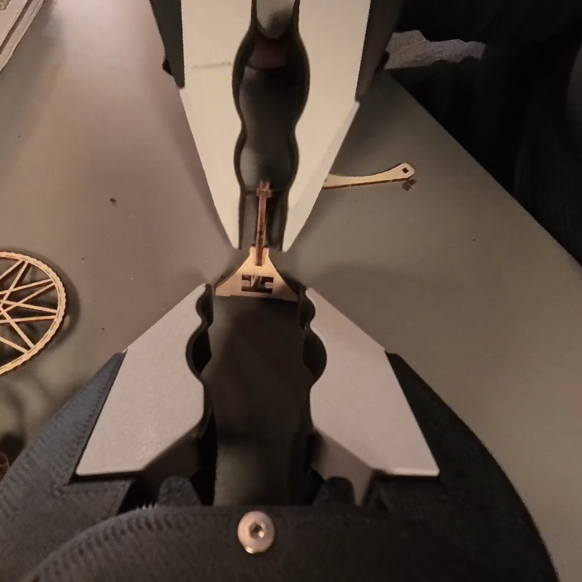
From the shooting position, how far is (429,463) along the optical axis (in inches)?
2.53

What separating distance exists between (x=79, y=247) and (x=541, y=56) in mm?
361

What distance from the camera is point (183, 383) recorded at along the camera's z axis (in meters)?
0.078

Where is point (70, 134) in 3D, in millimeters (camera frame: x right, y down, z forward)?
(-129, -89, 176)

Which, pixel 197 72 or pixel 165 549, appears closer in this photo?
pixel 165 549

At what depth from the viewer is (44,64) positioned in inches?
7.62

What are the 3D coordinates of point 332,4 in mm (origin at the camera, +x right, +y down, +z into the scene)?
(13, -98, 120)

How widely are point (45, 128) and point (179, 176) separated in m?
0.085

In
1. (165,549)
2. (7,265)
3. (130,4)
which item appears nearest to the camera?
(165,549)

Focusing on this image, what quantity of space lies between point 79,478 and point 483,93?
14.74 inches

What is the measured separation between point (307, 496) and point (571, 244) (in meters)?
0.203

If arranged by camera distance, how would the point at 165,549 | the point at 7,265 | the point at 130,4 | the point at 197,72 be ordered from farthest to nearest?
1. the point at 130,4
2. the point at 7,265
3. the point at 197,72
4. the point at 165,549

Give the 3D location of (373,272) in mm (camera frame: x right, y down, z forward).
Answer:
(41, -8, 166)

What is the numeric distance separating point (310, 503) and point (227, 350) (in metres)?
0.073

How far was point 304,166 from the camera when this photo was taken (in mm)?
133

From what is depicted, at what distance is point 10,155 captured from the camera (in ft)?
0.543

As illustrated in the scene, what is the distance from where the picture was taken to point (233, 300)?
0.150m

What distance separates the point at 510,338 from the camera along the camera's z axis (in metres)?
0.161

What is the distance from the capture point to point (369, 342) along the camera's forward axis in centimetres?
10.1

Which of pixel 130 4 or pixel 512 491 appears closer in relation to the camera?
pixel 512 491

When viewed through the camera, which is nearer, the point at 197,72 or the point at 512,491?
the point at 512,491

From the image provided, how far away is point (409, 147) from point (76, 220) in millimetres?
192

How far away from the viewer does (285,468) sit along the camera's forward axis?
124mm
